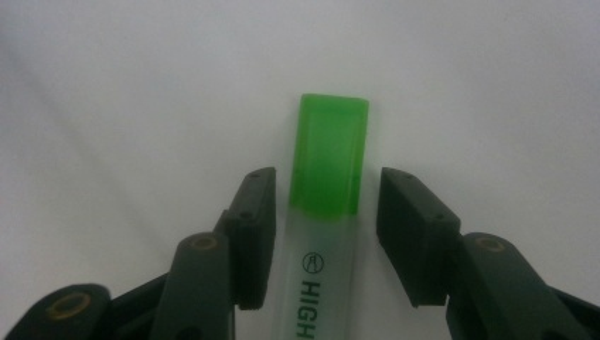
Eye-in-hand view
what is distance of the point at x=464, y=17 to the camera
A rough figure will do. Answer in a sentence.
=> From the viewpoint of this photo, the point at x=464, y=17 is 12cm away.
Give me the range from the camera to the green cap at x=330, y=152. A rough figure will do. Answer in a sentence.
=> Relative to the camera, the green cap at x=330, y=152 sits at a depth of 11cm.
Between the highlighter at x=321, y=255 and the point at x=440, y=82, what's closest to the camera? Answer in a sentence.
=> Looking at the highlighter at x=321, y=255 and the point at x=440, y=82, the camera sits closer to the highlighter at x=321, y=255.
